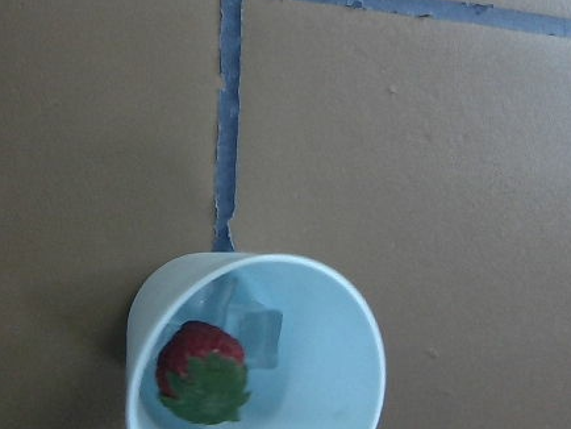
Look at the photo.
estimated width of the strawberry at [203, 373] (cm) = 3
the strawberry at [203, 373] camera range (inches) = 9
